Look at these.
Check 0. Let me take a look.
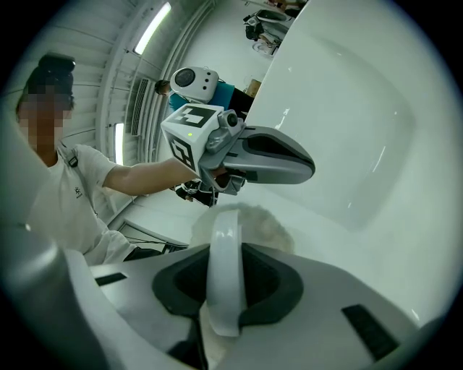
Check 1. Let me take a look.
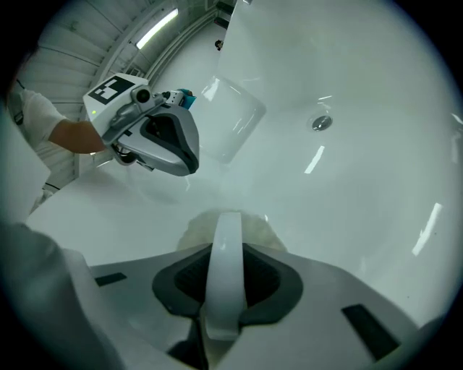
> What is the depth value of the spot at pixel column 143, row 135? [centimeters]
8.8 centimeters
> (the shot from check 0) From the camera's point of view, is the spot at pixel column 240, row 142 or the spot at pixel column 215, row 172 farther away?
the spot at pixel column 215, row 172
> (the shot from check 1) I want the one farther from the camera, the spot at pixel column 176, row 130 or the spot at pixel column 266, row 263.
the spot at pixel column 176, row 130
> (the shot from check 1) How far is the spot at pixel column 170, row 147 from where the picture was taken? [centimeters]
9.1 centimeters
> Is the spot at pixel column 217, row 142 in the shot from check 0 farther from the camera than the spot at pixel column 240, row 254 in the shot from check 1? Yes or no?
yes
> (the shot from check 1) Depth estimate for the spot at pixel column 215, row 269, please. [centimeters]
7.6 centimeters
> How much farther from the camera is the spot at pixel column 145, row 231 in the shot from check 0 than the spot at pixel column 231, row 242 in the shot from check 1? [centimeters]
205.7 centimeters
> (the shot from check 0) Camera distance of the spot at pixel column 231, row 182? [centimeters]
20.2 centimeters
